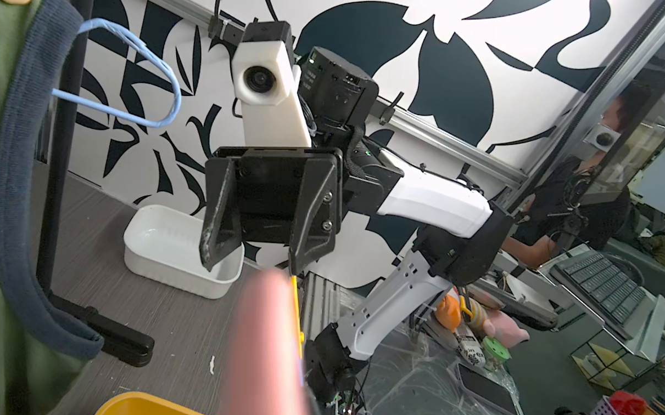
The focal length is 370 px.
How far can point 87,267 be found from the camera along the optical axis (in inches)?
25.51

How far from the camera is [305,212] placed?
22.8 cm

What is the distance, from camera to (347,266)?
38.48 inches

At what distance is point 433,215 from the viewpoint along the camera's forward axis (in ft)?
1.624

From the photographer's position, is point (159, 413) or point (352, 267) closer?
point (159, 413)

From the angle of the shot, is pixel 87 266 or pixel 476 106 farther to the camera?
pixel 476 106

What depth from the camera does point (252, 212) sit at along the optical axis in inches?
11.00

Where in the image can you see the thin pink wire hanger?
(267, 398)

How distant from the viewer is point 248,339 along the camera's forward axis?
0.084 meters

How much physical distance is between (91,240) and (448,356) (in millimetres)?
893

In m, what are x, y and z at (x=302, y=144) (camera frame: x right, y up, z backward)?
(-0.024, 0.045, -0.276)

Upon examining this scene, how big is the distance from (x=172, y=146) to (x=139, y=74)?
0.162 metres

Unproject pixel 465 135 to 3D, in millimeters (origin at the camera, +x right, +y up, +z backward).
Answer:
(262, 139, -803)

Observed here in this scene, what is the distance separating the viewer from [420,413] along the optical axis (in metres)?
0.812

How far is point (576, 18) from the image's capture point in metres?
0.721

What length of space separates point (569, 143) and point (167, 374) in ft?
2.733

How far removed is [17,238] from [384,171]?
0.320m

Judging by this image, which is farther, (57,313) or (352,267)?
(352,267)
